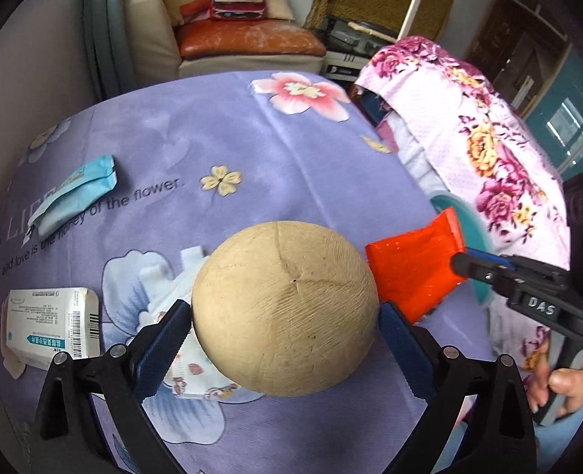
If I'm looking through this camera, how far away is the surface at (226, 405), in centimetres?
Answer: It's 13.2 cm away.
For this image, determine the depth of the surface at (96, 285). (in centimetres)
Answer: I'd say 14.2 cm.
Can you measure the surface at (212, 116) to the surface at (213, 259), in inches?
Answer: About 9.1 in.
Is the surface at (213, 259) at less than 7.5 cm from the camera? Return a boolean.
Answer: False
